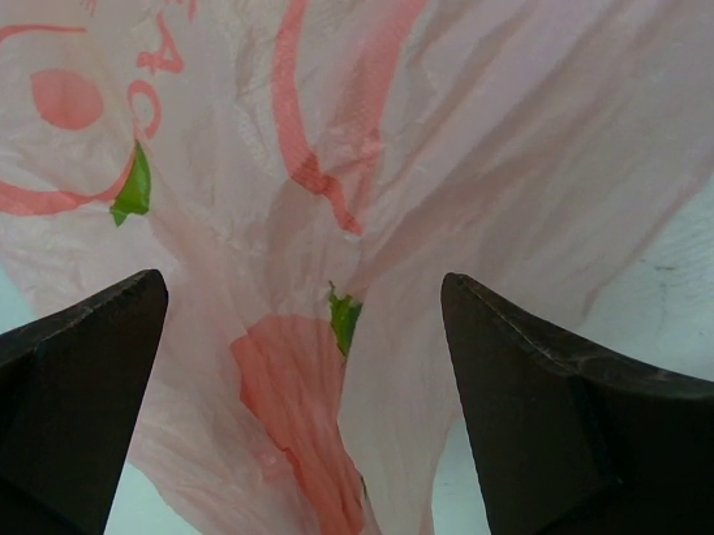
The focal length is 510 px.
Q1. With respect to the gripper, is the plastic bag at (388,160) located on the left or on the right?
A1. right

Q2. Tell me the distance between the camera and the plastic bag at (388,160).
A2. 200 mm

